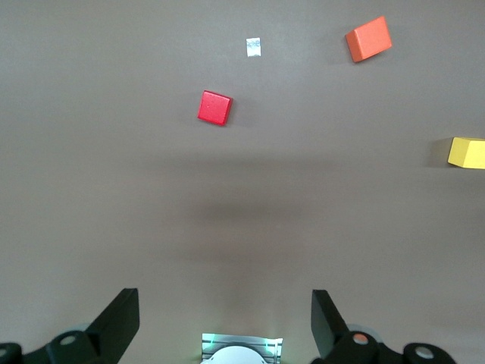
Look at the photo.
Check whether the width of the red cube at (215, 108) is under 5.3 inches. (yes/no)
Yes.
Tell me the distance from the viewpoint to the yellow cube at (467, 152). (Unit: inches) A rough figure will do. Leave out the unit.
20
